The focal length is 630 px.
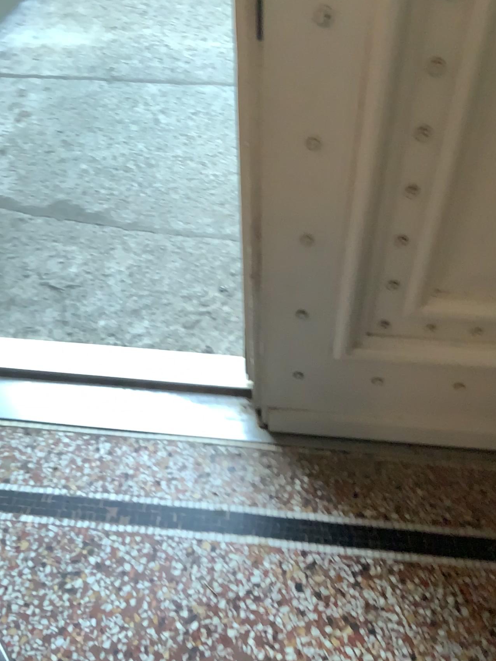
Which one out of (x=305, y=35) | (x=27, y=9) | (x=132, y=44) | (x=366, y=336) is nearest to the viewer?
(x=305, y=35)

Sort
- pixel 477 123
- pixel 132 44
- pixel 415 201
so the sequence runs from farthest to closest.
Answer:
pixel 132 44
pixel 415 201
pixel 477 123

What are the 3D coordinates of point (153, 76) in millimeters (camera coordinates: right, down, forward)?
(-452, -1211, 2954)

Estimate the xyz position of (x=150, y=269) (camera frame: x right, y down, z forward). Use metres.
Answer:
(-0.31, -0.19, 1.98)

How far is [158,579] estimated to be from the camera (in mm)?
1315

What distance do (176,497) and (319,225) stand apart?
0.72 m

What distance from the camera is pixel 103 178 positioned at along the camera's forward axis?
7.73ft

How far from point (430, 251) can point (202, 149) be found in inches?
62.0

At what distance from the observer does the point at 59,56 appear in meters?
3.12

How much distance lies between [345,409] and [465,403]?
263mm

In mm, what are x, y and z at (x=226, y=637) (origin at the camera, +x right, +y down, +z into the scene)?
(-42, 599, 1237)

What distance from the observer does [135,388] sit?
164 cm

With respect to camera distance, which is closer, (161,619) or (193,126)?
(161,619)

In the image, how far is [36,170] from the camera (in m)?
2.42

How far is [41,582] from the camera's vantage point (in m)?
1.31

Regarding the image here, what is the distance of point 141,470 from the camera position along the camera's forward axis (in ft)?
4.89

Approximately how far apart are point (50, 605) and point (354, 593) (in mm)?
615

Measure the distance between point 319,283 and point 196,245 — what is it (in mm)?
943

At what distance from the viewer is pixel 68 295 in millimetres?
1907

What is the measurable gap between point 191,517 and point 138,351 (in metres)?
0.52

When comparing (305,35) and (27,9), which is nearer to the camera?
(305,35)

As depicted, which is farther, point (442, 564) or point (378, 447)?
point (378, 447)

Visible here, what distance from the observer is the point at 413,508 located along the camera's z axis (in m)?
1.40
